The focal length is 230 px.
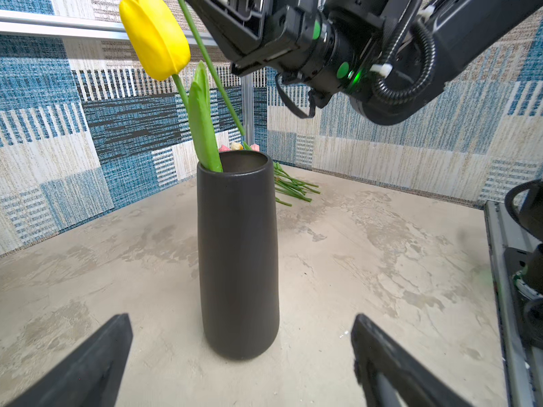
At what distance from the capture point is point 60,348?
25.9 centimetres

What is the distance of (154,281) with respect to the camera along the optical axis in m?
0.36

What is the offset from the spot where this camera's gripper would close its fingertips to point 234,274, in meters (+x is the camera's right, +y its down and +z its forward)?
(-0.022, 0.015, 0.122)

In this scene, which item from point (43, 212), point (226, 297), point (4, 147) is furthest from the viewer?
point (43, 212)

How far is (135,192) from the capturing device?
2.020 feet

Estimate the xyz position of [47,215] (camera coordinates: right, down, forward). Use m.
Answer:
(-0.512, 0.027, 0.453)

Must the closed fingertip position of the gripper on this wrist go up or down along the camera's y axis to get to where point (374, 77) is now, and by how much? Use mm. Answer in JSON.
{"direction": "up", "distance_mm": 165}

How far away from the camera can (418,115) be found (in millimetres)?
636

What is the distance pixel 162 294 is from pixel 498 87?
762mm

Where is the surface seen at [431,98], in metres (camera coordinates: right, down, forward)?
(0.157, -0.099, 0.252)

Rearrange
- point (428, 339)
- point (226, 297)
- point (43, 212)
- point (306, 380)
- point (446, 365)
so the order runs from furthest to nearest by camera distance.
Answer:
point (43, 212) → point (428, 339) → point (446, 365) → point (306, 380) → point (226, 297)

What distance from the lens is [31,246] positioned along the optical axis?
0.41 m

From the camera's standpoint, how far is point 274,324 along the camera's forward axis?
273mm

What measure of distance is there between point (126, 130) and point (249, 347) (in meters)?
0.58

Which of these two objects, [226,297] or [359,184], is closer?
[226,297]

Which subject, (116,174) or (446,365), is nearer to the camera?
(446,365)

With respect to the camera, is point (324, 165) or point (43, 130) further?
point (324, 165)

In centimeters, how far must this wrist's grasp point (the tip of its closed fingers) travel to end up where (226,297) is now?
14.3

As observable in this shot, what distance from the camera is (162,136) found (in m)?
0.65

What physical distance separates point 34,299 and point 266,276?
1.250 ft

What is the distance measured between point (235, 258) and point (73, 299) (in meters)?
0.31

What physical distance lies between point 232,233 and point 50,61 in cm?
54.7

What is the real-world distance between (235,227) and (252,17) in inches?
6.28

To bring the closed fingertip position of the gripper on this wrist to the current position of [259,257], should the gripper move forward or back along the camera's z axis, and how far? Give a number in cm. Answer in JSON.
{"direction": "forward", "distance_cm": 12.4}

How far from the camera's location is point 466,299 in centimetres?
37.0

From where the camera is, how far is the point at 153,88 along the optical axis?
58.8 cm

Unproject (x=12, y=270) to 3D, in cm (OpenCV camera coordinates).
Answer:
(-47.5, 11.6, 35.6)
